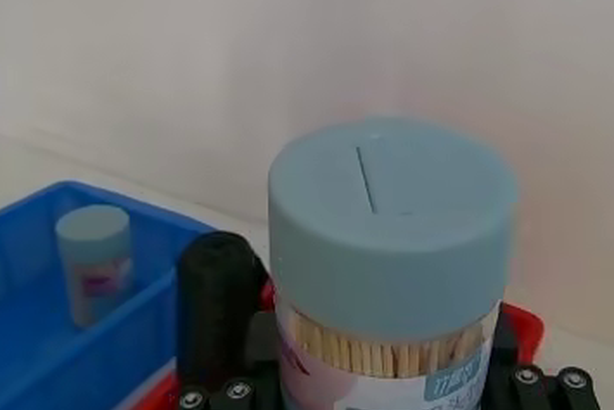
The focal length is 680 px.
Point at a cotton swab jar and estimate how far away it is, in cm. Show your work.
Position in the image: (390, 210)
Edges: (278, 306), (504, 287)
Span in pixels = √((504 − 278)² + (306 − 287)²) = 227 px
True span ≈ 4.1 cm
Depth = focal length × true span ÷ span in pixels = 680 × 4.1 ÷ 227 = 12.3 cm
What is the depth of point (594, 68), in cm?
46.4
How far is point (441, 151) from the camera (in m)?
0.132
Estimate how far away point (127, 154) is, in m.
0.716
